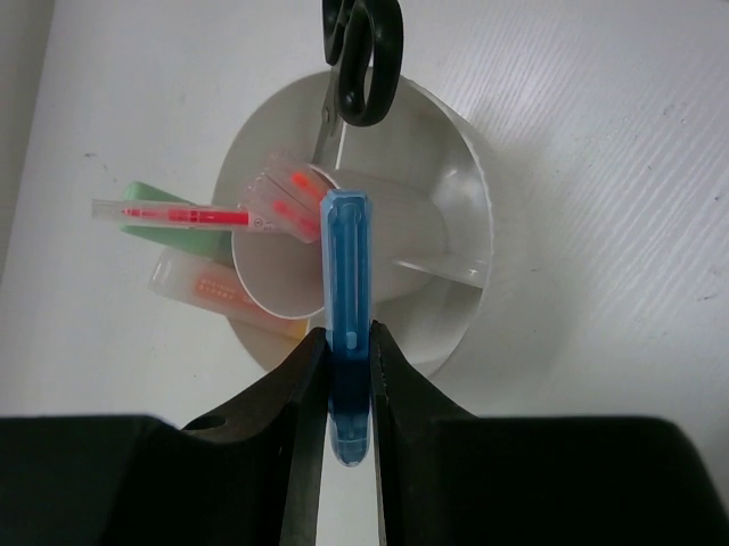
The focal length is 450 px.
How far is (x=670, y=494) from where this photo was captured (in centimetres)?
3.0

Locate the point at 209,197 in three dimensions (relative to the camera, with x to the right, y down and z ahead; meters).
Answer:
(-0.128, -0.064, 0.364)

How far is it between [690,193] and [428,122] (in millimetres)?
127

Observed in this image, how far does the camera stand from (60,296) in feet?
1.604

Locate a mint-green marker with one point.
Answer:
(141, 197)

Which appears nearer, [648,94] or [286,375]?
[286,375]

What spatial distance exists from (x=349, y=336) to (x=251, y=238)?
0.088 metres

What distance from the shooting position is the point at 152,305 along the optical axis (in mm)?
411

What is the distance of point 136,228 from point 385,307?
0.135m

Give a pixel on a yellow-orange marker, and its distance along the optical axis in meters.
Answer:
[206, 287], 0.213 meters

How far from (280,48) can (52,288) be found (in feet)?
1.252

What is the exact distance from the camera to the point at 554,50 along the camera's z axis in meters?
0.231

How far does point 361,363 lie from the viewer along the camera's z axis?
0.410 feet

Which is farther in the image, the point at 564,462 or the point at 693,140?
the point at 693,140

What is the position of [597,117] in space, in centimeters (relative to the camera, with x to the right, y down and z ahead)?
(11.6, -7.9, 22.3)

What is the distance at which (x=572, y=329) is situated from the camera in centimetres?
23.7

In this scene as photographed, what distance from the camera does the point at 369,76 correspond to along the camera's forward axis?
0.166 metres

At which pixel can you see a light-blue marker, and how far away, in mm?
(345, 273), 116 mm

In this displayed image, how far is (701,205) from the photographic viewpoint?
0.675 ft

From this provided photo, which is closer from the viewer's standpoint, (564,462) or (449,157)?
(564,462)
